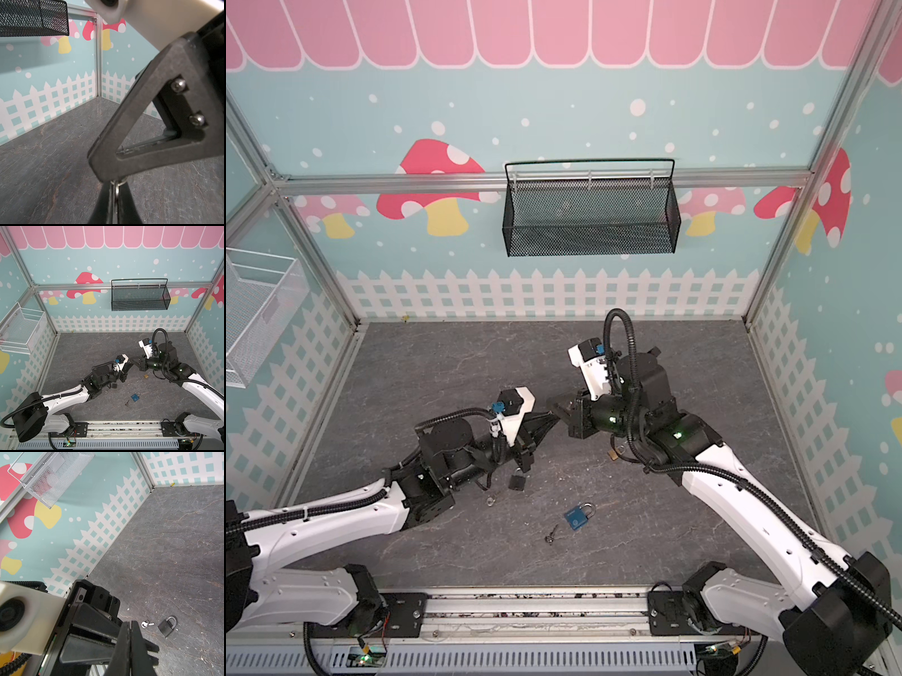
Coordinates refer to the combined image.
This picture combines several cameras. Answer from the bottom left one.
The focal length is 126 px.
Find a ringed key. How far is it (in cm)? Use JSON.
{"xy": [146, 624], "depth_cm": 37.4}
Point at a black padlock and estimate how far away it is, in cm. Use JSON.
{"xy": [167, 627], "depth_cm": 33.2}
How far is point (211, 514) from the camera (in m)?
0.431
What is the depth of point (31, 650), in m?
0.107
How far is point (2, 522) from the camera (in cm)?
49.3
